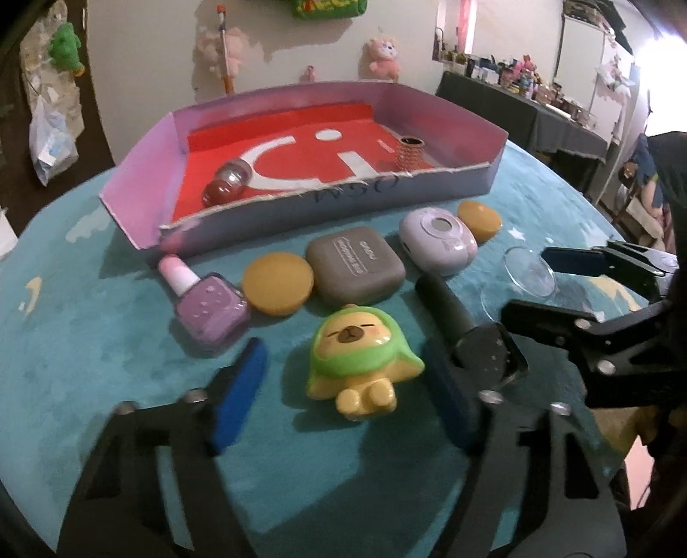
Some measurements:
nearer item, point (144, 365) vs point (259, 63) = point (144, 365)
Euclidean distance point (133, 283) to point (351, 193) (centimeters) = 16.7
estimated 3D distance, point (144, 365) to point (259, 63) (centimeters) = 127.6
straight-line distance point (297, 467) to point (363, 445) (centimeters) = 3.0
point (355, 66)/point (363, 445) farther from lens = point (355, 66)
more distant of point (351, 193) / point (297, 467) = point (351, 193)
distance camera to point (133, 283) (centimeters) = 14.8
